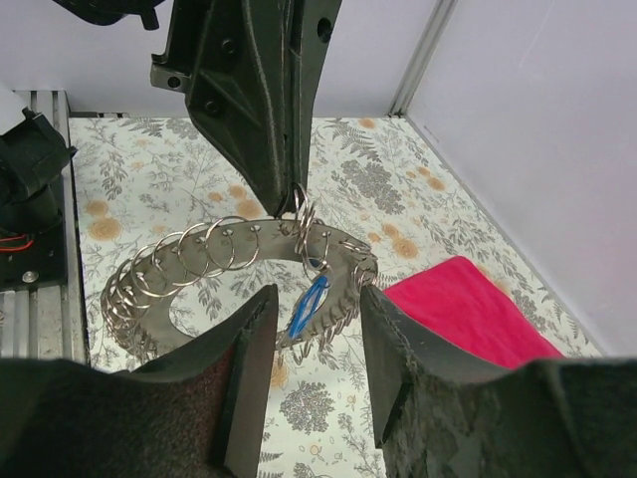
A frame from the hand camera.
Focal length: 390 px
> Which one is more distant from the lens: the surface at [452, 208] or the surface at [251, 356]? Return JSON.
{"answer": "surface at [452, 208]"}
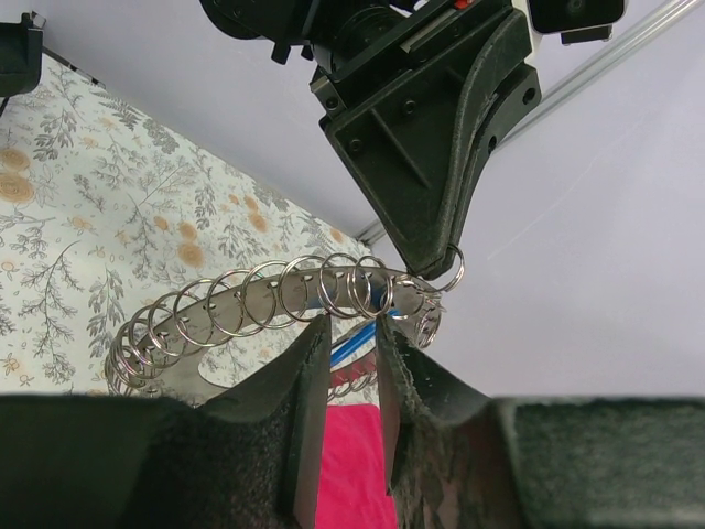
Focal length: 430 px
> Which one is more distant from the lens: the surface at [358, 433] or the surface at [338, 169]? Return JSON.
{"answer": "surface at [338, 169]"}
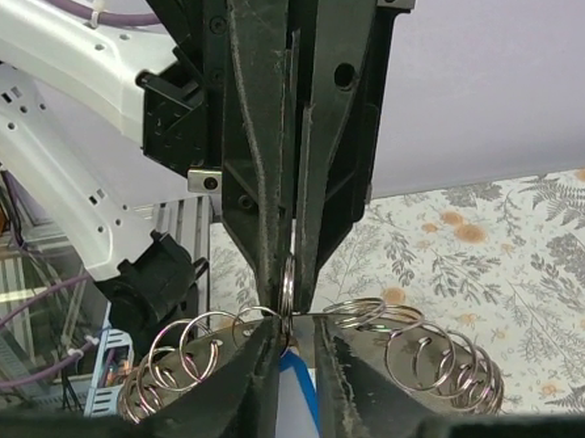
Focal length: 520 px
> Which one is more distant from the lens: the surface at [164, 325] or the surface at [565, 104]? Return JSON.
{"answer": "surface at [565, 104]"}
